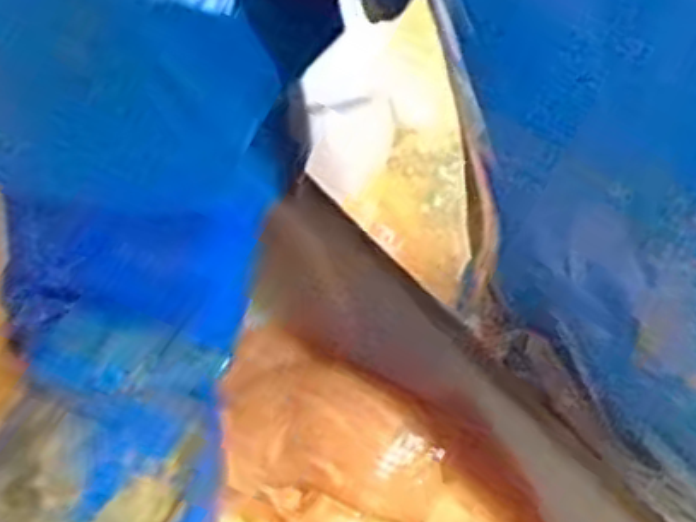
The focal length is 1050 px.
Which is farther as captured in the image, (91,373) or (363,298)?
(363,298)

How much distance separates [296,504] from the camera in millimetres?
400

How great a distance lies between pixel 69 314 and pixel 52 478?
0.05 meters

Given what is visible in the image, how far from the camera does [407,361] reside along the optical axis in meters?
0.39

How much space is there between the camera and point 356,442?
38.3 centimetres

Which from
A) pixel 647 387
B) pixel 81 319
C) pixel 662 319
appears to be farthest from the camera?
pixel 81 319

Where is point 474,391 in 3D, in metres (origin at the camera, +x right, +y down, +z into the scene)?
(0.047, 0.048, 0.385)

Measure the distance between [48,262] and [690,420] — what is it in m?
0.20

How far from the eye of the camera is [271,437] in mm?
398

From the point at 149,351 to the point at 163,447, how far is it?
1.14 inches

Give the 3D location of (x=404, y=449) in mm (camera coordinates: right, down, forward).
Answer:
(21, 66, 379)

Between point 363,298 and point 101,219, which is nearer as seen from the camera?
point 101,219

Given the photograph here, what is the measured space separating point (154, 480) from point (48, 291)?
64mm

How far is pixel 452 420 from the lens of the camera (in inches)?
14.99

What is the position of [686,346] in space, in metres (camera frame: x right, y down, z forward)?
(0.086, 0.022, 0.258)

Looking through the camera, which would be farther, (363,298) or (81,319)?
(363,298)

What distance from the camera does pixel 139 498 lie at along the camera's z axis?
0.33 m

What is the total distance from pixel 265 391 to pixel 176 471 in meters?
0.08

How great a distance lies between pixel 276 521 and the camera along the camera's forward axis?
1.315 feet

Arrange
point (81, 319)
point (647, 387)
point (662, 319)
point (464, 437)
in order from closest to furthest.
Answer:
point (662, 319)
point (647, 387)
point (81, 319)
point (464, 437)

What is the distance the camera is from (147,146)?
13.04 inches

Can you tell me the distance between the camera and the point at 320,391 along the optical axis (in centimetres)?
39.4

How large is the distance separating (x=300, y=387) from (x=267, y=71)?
0.411 feet
